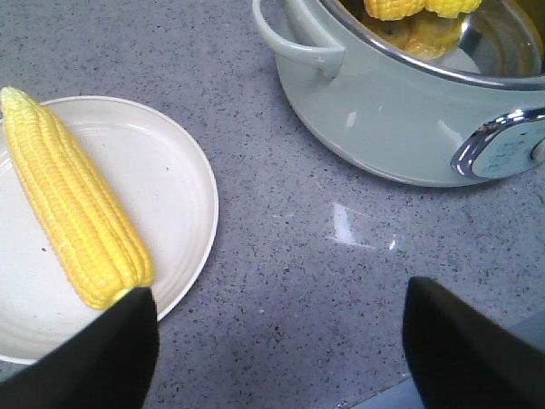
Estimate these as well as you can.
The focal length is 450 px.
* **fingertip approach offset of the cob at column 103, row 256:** 14 cm
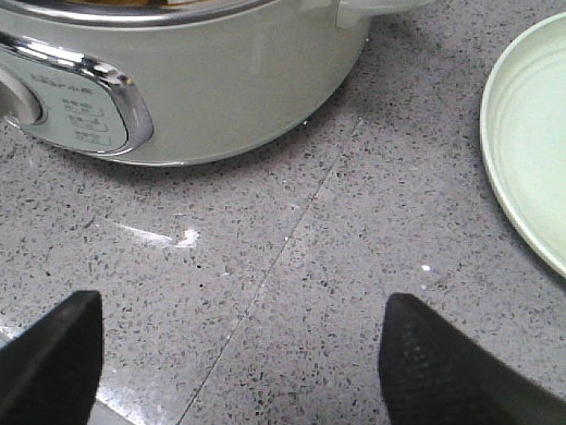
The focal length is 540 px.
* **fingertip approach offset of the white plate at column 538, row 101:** 24 cm
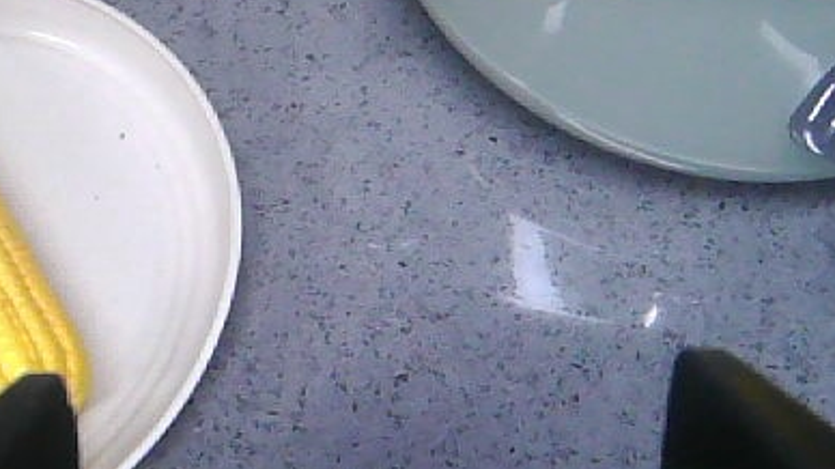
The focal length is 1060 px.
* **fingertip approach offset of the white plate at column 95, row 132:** 23 cm
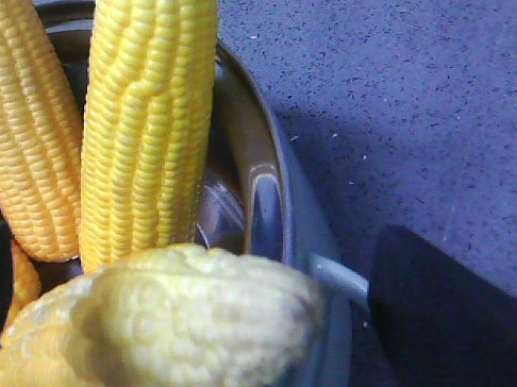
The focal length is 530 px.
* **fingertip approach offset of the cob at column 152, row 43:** 7 cm
